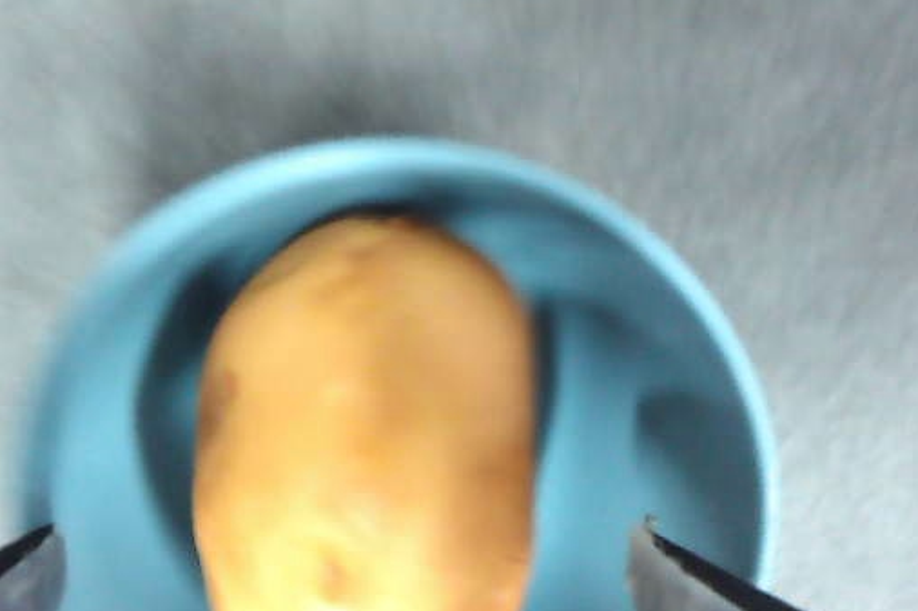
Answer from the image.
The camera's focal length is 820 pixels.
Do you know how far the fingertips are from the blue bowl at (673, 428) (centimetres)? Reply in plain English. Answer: Measured at the fingertips, my distance to the blue bowl at (673, 428) is 6.3 cm.
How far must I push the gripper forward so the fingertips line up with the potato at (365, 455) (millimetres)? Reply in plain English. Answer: The fingertips would come level with the potato at (365, 455) after a forward move of 10 mm.
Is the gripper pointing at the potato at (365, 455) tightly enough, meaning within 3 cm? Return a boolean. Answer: True
